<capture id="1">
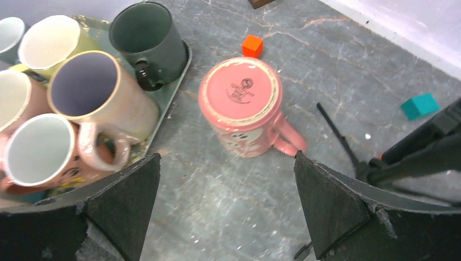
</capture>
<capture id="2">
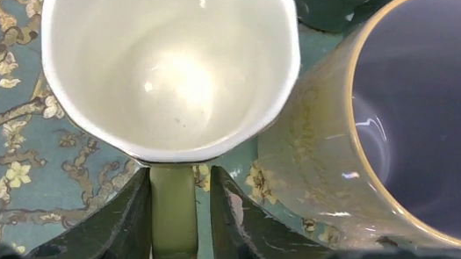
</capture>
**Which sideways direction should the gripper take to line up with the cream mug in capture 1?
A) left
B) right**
A

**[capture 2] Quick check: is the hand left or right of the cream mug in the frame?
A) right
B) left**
B

